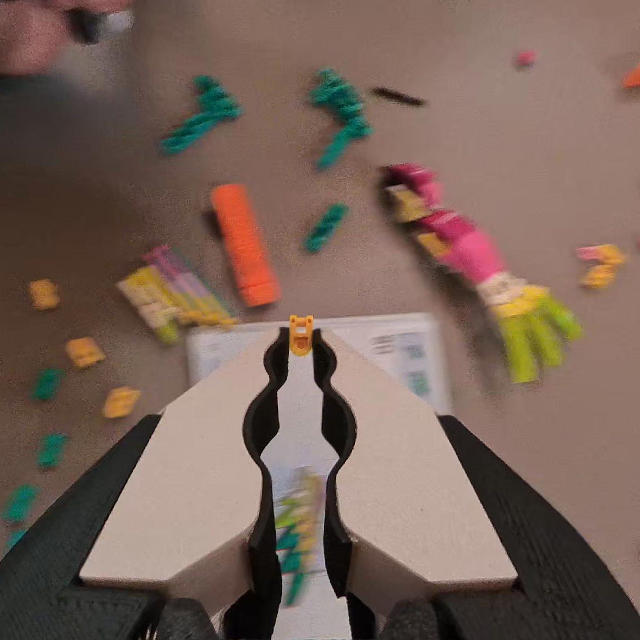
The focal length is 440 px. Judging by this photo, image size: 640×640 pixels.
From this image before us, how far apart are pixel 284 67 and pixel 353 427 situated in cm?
26.9

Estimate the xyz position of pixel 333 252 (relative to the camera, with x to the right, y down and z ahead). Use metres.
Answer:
(0.006, -0.034, 0.257)

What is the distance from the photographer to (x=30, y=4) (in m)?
0.222

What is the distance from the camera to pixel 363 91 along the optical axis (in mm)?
294

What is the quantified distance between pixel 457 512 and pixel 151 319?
196mm

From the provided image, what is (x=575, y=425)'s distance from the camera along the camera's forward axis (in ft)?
0.781

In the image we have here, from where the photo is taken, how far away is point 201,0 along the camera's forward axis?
303 millimetres

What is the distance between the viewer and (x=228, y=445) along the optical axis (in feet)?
0.278

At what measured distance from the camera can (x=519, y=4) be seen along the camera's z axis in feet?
1.080

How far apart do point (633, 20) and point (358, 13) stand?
187 millimetres

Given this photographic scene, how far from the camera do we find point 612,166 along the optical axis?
29.5 cm

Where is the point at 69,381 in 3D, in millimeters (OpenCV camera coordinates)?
(-128, 34, 218)

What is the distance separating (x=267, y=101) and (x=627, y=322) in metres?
0.246

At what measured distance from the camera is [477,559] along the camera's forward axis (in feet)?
0.209

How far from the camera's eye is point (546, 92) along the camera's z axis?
0.308m

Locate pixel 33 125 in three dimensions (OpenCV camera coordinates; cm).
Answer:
(-16.5, -10.8, 26.3)
